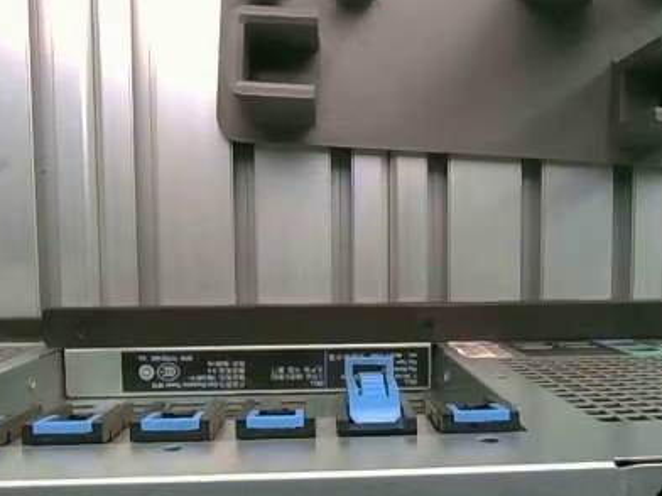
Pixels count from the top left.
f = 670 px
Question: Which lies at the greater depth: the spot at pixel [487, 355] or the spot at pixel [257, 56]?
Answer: the spot at pixel [257, 56]

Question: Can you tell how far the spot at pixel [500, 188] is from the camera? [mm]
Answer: roughly 277 millimetres

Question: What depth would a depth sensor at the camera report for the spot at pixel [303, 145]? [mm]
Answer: roughly 275 millimetres

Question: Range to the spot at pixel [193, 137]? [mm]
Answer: roughly 275 millimetres

